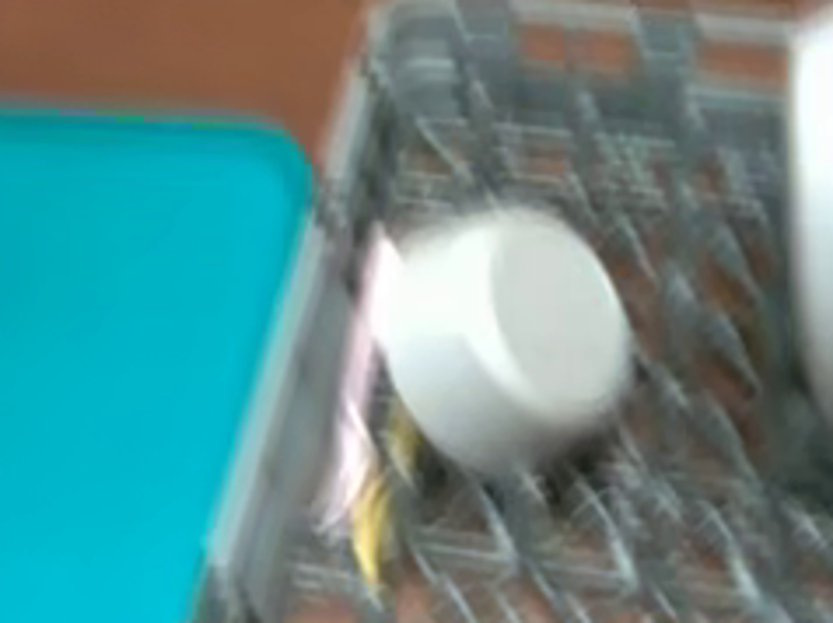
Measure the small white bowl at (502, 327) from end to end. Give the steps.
Actual size ≈ 10.6 cm
Endpoints: (464, 218), (545, 460)
Size in pixels = √((545 − 464)² + (460 − 218)²) = 255 px
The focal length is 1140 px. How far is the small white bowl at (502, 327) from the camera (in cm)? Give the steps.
Distance from the camera = focal length × actual size / size in pixels = 1140 × 10.6 / 255 = 47.4 cm
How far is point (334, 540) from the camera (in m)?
0.511
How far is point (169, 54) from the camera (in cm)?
72.2
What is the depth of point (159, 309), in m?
0.604
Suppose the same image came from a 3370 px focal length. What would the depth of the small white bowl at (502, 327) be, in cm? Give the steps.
Distance from the camera = focal length × actual size / size in pixels = 3370 × 10.6 / 255 = 140.1 cm
